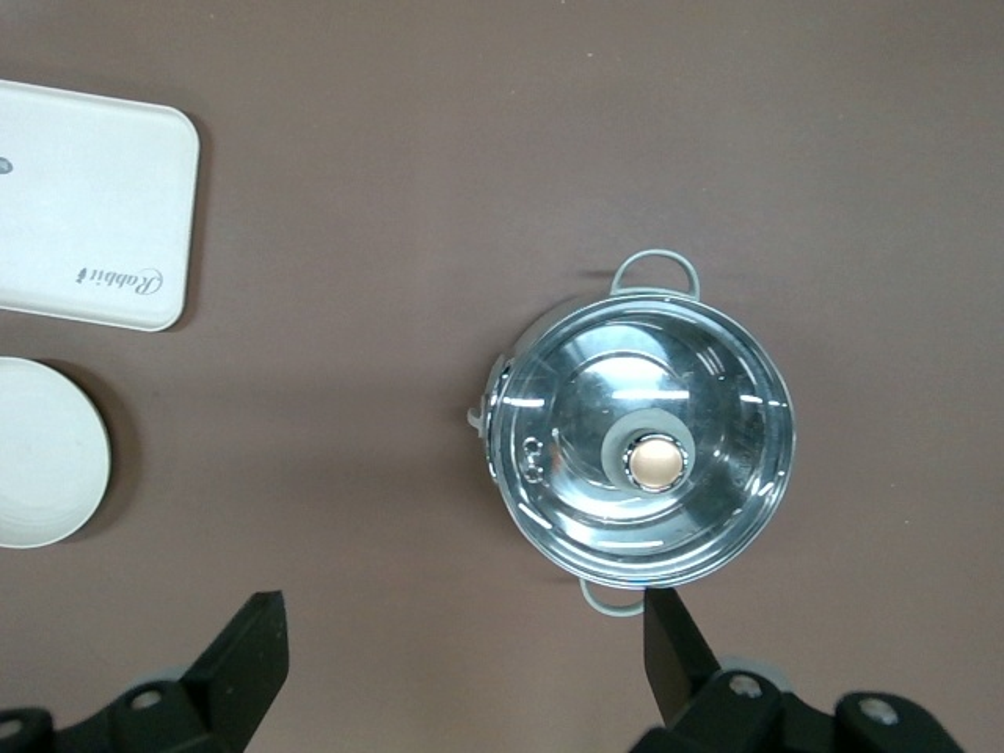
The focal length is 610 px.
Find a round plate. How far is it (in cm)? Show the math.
Pixel: (54, 438)
Edges: (54, 371), (54, 542)
Size in pixels = 542 − 371 = 171 px
Actual size ≈ 17.8 cm
Depth = focal length × actual size ÷ size in pixels = 610 × 17.8 ÷ 171 = 63.5 cm
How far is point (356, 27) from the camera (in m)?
0.574
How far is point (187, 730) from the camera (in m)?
0.094
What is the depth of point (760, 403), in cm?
48.6
